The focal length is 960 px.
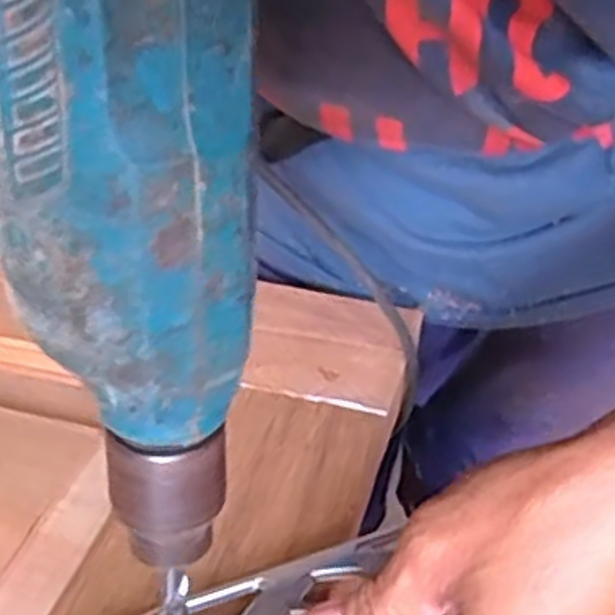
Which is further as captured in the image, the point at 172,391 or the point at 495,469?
the point at 495,469

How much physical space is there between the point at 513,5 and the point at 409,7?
44mm

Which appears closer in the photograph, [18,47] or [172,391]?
[18,47]

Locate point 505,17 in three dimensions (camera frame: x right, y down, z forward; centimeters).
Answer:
(7.5, -11.0, 36.5)

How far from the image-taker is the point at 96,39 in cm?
19.6

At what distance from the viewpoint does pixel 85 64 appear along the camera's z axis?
198 millimetres

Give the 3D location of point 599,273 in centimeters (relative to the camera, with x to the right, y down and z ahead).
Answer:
(16.7, -1.9, 54.2)

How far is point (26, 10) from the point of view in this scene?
0.204 metres

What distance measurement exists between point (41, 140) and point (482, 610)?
18.1cm

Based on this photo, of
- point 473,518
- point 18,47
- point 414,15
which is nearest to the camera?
point 18,47

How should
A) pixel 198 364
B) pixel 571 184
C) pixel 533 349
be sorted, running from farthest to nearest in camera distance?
pixel 533 349 > pixel 571 184 > pixel 198 364

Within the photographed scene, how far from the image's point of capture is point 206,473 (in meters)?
0.265

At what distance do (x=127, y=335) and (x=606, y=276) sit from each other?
0.381m

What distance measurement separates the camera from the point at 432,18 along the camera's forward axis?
34.5 centimetres

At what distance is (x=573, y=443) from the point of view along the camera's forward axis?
0.957ft

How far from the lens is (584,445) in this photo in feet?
0.949

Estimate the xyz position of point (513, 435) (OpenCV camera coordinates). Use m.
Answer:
(0.137, 0.085, 0.628)

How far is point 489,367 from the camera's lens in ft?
1.960

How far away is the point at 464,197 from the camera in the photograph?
1.648ft

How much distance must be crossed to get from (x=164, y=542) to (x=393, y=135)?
0.804 feet

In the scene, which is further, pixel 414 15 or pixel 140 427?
pixel 414 15

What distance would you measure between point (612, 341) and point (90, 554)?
1.086ft

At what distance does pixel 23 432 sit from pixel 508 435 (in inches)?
12.38
